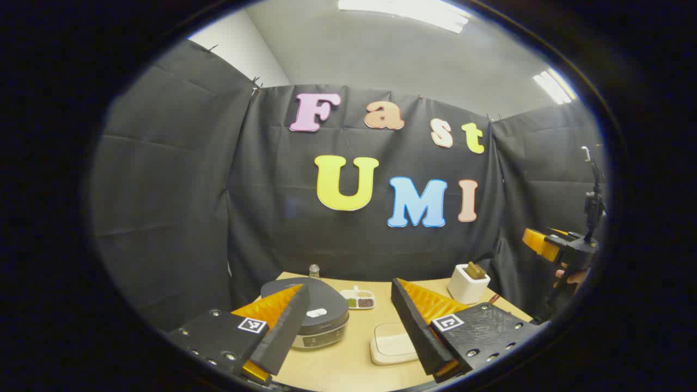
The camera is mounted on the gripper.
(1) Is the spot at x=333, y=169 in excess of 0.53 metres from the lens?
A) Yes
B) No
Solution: A
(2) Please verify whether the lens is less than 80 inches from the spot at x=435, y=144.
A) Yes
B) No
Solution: A
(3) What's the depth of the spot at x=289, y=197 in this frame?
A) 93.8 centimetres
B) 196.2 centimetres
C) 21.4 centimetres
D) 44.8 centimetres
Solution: A
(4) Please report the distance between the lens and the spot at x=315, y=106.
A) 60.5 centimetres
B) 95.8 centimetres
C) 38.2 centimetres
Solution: B
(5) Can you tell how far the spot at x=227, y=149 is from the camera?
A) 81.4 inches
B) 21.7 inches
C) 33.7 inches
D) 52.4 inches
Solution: C
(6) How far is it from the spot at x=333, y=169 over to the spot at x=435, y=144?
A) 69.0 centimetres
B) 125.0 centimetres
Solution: A
